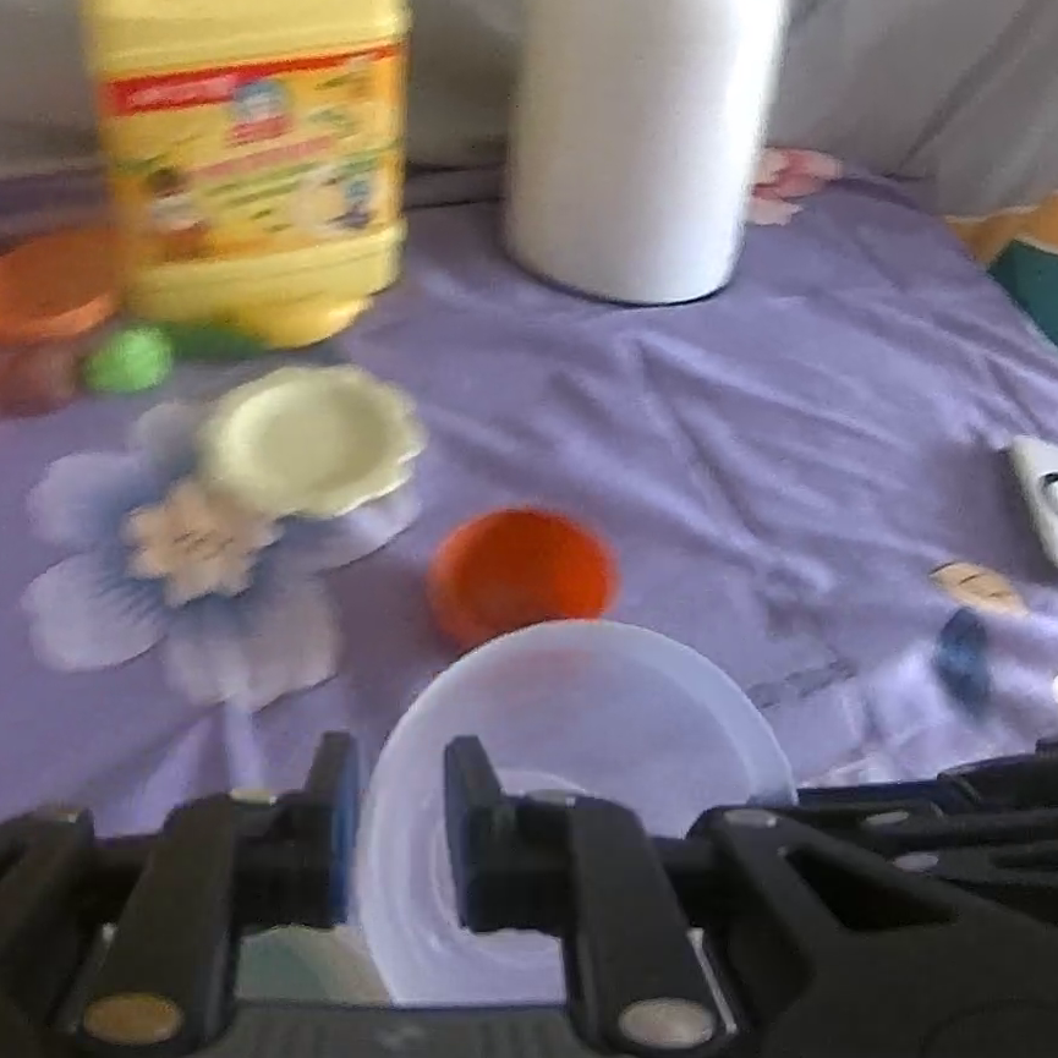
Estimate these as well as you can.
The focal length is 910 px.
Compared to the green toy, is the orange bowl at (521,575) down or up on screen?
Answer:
down
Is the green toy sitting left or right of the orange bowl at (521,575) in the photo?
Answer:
left
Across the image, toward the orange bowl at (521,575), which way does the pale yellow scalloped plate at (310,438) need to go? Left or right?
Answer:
right
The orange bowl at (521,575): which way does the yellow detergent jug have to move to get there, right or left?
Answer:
right
